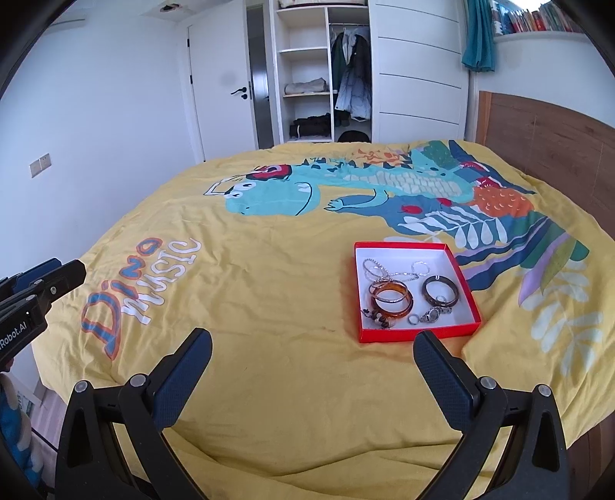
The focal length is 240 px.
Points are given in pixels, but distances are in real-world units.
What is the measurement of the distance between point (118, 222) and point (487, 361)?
127.2 centimetres

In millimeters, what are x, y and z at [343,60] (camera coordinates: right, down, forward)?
(216, -1453, 1234)

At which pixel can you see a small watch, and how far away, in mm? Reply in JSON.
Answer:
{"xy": [432, 315], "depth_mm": 358}

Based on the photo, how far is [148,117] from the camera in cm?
143.5

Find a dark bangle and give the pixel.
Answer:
[440, 292]

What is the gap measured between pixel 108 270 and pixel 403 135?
182.1cm

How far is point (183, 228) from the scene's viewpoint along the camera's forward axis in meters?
0.62

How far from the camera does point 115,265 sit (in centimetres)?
51.4

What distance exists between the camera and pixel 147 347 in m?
0.32

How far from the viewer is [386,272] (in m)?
0.45

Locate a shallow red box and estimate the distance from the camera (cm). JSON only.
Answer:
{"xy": [398, 334], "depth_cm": 31.9}

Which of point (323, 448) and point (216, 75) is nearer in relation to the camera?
point (323, 448)

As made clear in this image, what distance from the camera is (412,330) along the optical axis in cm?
31.2

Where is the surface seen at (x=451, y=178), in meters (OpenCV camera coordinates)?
(0.564, -0.339, 0.801)

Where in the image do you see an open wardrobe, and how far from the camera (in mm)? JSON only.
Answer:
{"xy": [307, 77], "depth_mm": 1612}

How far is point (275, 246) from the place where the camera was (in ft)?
1.76

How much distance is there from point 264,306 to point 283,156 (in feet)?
3.06

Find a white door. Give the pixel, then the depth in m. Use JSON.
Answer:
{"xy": [219, 84], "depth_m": 1.587}

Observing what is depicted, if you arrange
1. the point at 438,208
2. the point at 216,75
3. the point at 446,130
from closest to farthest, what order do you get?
1. the point at 438,208
2. the point at 446,130
3. the point at 216,75

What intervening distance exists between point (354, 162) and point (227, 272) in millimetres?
770

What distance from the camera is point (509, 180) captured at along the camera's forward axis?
0.64 meters

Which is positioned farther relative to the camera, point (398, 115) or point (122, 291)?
point (398, 115)

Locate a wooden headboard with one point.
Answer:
[538,130]
